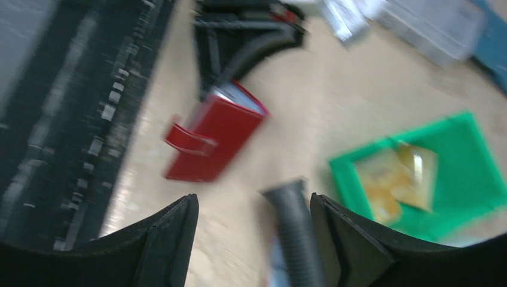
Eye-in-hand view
How far should I advance the hand so its fingertips are level with the small green bin at (470,191) (m)?
Answer:
0.122 metres
For alignment with the small green bin at (470,191), what lateral step should the arm take (m)?
Answer:
right by 0.282 metres
